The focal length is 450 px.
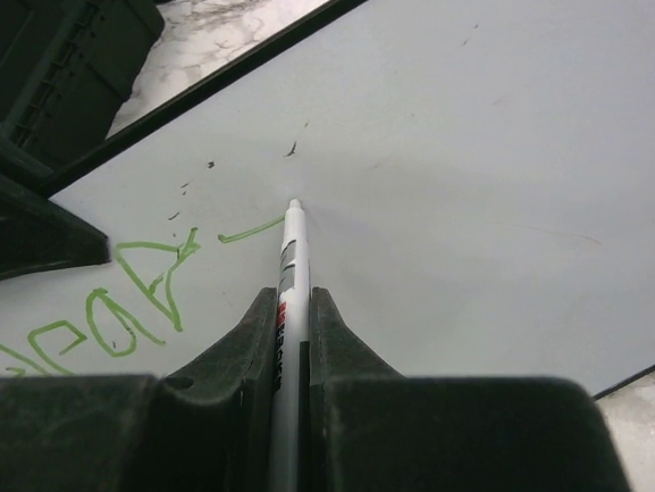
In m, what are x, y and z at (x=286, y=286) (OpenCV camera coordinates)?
(-0.013, 0.012, 0.136)

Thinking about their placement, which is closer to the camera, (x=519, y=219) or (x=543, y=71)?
(x=543, y=71)

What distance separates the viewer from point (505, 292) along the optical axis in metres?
0.23

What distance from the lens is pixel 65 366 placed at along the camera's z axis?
0.20 m

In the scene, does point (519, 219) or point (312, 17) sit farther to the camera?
point (519, 219)

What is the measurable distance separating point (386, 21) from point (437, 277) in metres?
0.12

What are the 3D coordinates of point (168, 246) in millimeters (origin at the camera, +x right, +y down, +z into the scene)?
(-65, 0, 180)

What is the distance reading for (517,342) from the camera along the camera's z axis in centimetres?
25.1

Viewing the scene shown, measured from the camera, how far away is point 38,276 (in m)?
0.17

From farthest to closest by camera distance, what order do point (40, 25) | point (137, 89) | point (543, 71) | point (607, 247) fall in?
point (137, 89)
point (40, 25)
point (607, 247)
point (543, 71)

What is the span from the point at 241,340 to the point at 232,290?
9.8cm

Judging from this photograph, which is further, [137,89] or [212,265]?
[137,89]

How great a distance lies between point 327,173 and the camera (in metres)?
0.18

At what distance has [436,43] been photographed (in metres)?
0.16

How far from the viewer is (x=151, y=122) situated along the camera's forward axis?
0.510ft

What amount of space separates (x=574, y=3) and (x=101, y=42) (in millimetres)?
526

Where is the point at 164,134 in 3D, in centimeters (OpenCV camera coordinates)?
(-5.9, -4.0, 15.8)

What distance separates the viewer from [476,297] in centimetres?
22.7

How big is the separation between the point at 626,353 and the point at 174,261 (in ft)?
0.91

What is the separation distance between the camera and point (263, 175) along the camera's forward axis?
17.3 cm

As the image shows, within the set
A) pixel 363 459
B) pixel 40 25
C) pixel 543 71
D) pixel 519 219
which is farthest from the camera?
pixel 40 25

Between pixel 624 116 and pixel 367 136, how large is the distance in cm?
11.3

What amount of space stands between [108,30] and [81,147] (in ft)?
0.48
